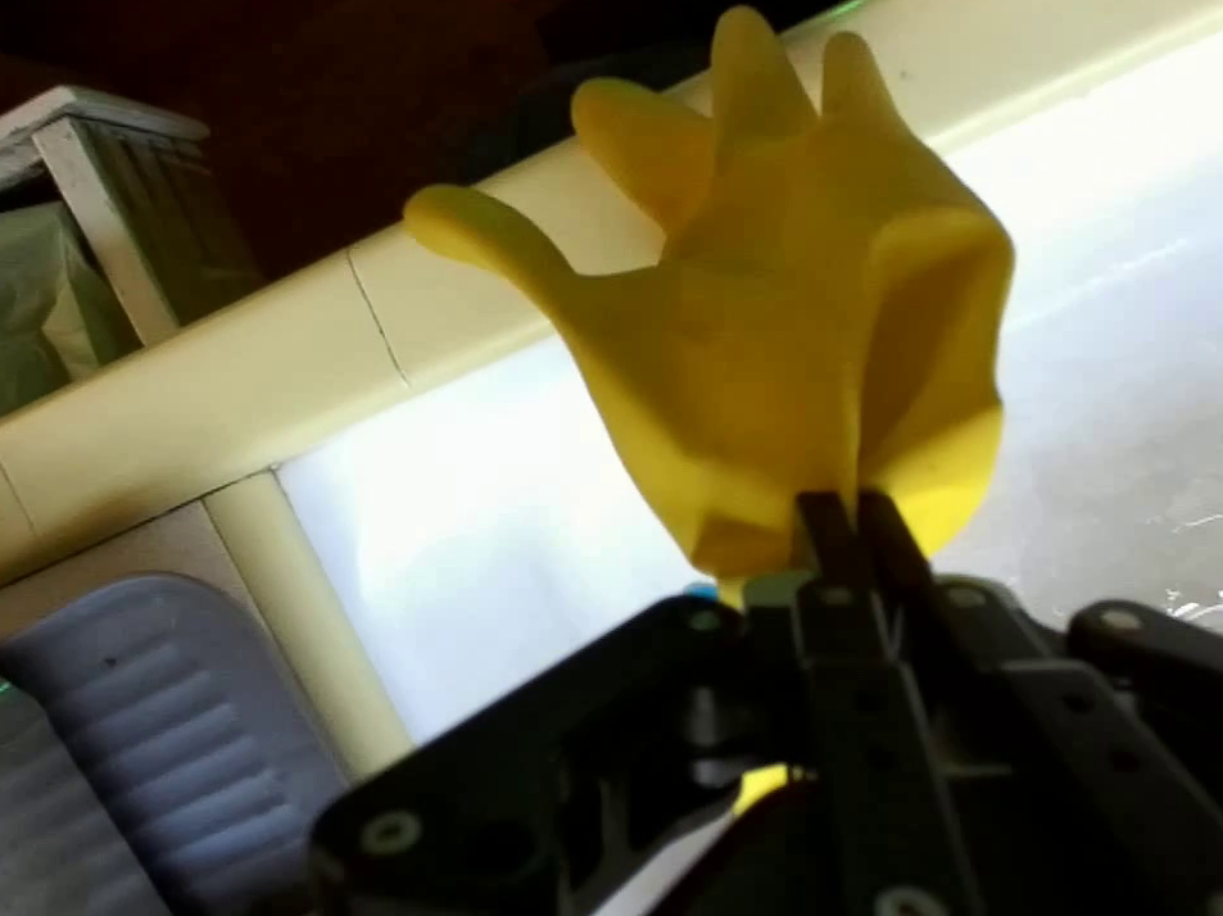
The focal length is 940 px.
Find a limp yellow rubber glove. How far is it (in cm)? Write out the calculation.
Pixel: (784, 356)
Edges: (606, 423), (947, 169)
Size in pixels = √((947 - 606)² + (423 - 169)²) = 425 px
Real size ≈ 8.1 cm
Depth = focal length · real size / size in pixels = 940 · 8.1 / 425 = 17.9 cm
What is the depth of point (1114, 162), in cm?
35.0
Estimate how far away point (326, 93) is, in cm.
116.9
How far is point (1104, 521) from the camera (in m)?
0.486
